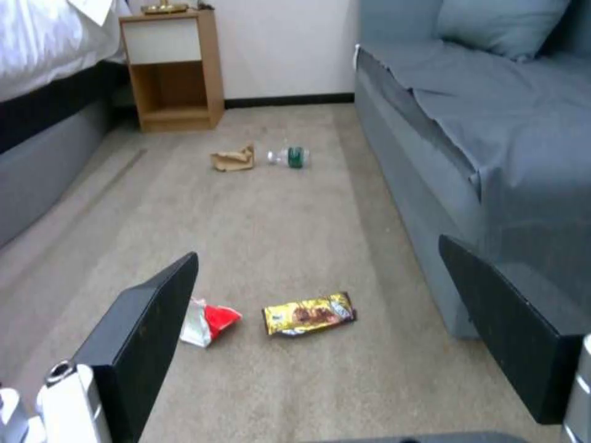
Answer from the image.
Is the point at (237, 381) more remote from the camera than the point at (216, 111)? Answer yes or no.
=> no
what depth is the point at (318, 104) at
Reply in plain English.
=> The camera depth at the point at (318, 104) is 189.1 cm.
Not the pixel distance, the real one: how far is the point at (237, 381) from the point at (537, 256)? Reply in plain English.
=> In the real scene, the point at (237, 381) and the point at (537, 256) are separated by 52.4 cm, point to point.
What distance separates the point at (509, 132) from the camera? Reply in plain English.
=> Looking through the camera, the point at (509, 132) is about 51.5 cm away.
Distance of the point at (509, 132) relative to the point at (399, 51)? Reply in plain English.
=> A string stretched from the point at (399, 51) to the point at (509, 132) would measure 81.6 cm.
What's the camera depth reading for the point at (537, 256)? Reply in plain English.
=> The point at (537, 256) sits 45.5 cm from the camera.
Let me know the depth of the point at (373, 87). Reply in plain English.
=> Relative to the camera, the point at (373, 87) sits at a depth of 113.5 cm.
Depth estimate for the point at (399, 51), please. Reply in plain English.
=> The point at (399, 51) sits 122.5 cm from the camera.
